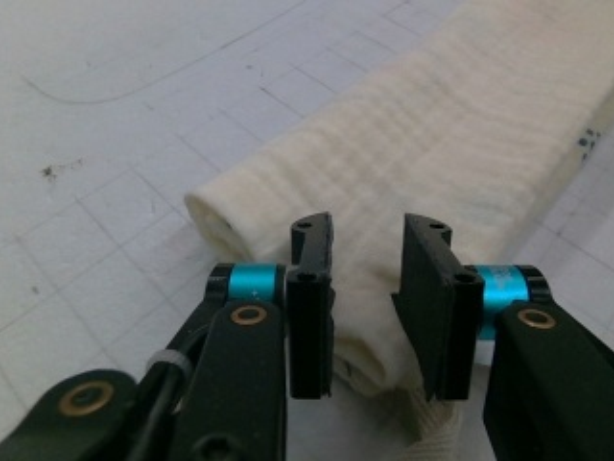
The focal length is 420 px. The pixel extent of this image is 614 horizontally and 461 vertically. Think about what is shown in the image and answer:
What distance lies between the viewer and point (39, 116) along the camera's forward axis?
15.6 cm

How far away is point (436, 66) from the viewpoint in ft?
0.527

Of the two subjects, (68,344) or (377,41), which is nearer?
(68,344)

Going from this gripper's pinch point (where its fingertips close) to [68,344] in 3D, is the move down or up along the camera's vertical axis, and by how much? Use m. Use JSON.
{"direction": "down", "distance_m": 0.022}

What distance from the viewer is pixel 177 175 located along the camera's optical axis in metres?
0.141

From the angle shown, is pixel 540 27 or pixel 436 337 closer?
pixel 436 337

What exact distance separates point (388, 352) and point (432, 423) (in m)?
0.021

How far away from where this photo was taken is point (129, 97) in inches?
6.41

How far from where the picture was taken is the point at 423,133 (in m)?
0.140

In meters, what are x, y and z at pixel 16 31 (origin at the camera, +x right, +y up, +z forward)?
(-0.126, 0.086, 0.185)

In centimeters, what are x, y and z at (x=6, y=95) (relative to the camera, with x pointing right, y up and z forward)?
(-11.4, 5.1, 16.2)

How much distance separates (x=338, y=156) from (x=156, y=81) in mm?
89

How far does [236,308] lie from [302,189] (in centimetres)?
5.2

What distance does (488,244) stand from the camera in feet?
0.343

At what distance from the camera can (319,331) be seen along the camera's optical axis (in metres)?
0.074

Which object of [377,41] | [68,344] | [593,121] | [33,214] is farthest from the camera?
[377,41]

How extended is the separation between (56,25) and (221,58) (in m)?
0.078

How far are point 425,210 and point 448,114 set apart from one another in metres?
0.051

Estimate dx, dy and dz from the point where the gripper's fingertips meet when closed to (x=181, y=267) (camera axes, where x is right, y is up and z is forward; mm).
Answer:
(-51, -3, 9)

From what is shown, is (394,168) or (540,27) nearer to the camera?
(394,168)

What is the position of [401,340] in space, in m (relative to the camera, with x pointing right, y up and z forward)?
(0.021, -0.024, 0.090)

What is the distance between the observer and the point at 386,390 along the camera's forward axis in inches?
3.50

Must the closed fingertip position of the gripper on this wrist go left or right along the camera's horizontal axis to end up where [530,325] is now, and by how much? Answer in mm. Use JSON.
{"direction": "right", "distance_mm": 21}

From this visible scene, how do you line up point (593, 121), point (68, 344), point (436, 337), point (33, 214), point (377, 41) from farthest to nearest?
point (377, 41) → point (593, 121) → point (33, 214) → point (68, 344) → point (436, 337)

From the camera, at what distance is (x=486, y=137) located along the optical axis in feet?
0.453

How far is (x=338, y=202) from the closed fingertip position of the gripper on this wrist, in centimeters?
1.7

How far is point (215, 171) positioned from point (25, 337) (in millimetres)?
71
